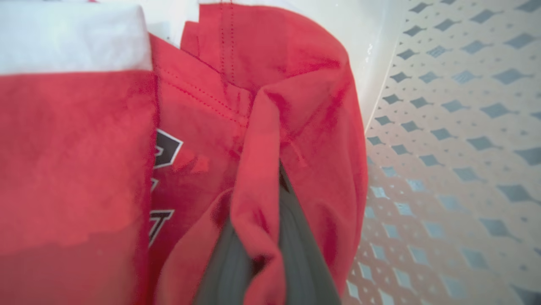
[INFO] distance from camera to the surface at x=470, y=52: 7.6 centimetres.
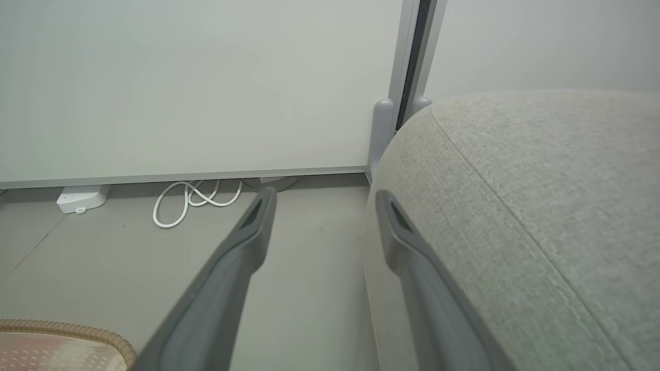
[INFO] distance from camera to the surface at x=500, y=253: 12.1 centimetres.
